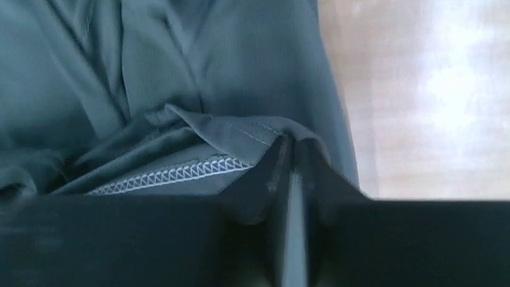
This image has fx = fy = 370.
How far must the arm move sideways so the gripper is aligned with the cloth @ (162, 52)?
A: 6 cm left B: 6 cm right
A: 6 cm left
How much more forward travel do the fingers need to be level with the cloth @ (162, 52)?
A: 8 cm B: 5 cm C: 3 cm
B: 5 cm
